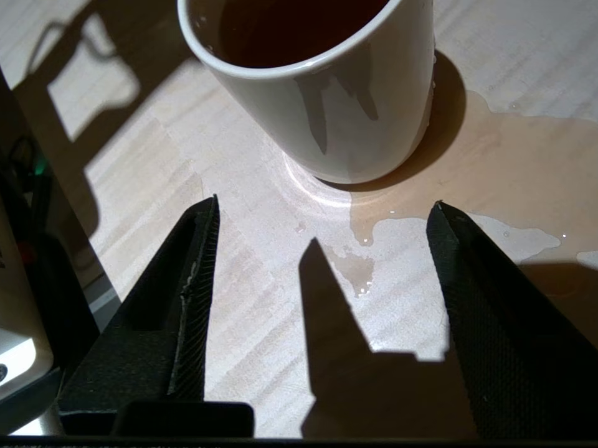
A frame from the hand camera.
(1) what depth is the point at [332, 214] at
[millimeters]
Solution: 191 millimeters
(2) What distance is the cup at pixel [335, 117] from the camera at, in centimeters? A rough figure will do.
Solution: 12 centimeters
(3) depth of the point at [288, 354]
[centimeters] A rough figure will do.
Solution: 18 centimeters
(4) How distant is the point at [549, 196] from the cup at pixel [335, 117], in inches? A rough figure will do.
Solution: 4 inches
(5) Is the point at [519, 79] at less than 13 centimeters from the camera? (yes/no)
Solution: no
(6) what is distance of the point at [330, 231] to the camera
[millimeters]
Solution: 189 millimeters
